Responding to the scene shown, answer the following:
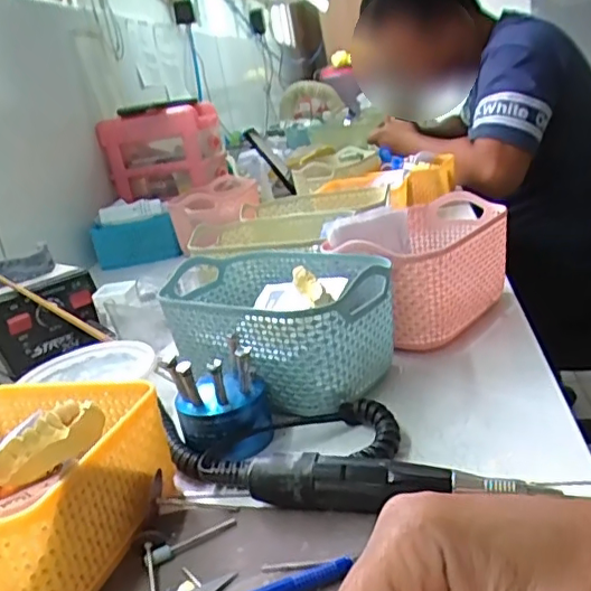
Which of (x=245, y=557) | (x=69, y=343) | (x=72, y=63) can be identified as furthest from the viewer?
(x=72, y=63)

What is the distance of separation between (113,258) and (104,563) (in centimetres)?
71.8

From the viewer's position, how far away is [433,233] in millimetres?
637

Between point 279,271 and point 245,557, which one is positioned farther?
point 279,271

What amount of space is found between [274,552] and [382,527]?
0.468 feet

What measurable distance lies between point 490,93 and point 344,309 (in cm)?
84.7

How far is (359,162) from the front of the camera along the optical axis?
45.41 inches

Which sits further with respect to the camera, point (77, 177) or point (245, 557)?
point (77, 177)

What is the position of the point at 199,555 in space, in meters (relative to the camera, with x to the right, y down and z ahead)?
(-0.048, 0.130, 0.315)

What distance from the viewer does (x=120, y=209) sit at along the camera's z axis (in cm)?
94.5

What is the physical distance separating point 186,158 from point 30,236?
0.978 ft

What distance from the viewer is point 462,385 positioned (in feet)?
1.45

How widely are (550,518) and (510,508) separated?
0.01 meters

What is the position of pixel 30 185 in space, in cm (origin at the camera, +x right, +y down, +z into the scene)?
(-46.2, -19.2, 109.8)

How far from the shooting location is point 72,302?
0.60m

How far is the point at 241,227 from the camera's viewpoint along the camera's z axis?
0.73m

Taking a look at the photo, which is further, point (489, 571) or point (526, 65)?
point (526, 65)

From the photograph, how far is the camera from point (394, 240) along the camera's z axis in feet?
1.97

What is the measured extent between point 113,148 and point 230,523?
3.006ft

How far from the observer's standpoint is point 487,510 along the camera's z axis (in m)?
0.18

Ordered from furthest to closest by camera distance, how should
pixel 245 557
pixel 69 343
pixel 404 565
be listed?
pixel 69 343 > pixel 245 557 > pixel 404 565

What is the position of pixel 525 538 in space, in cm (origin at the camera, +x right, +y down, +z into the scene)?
(6.4, 6.8, 17.6)

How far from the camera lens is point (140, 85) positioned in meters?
1.33
